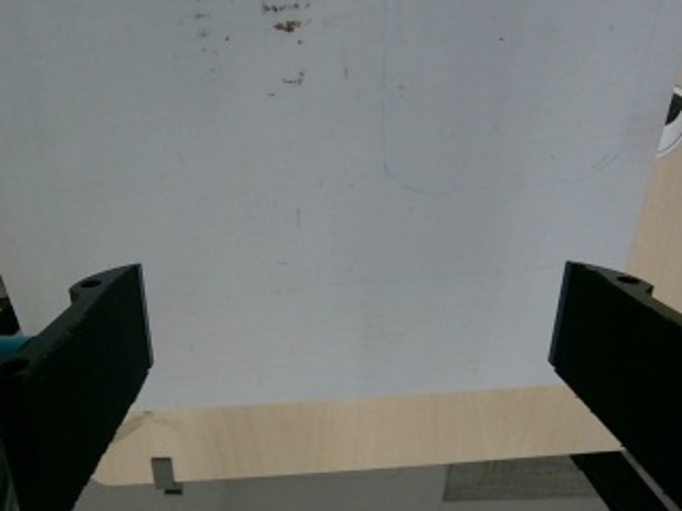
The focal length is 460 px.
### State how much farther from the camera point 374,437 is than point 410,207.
Approximately 12.8 cm.

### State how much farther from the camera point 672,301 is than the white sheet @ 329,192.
Approximately 10.5 cm.

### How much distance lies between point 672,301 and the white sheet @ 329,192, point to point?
Approximately 34.0 cm.

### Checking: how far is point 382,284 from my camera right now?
Approximately 38.3 cm.

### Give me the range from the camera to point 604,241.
Approximately 39.0 cm.

